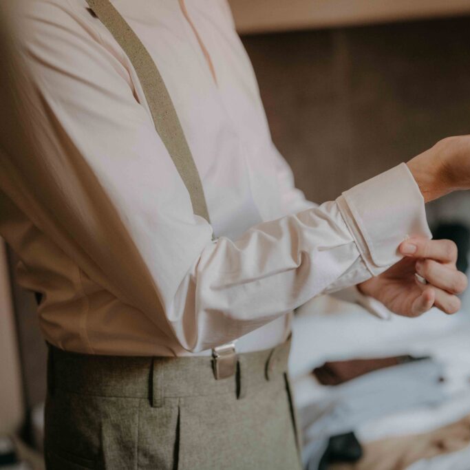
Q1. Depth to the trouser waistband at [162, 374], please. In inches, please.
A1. Around 44.1 inches

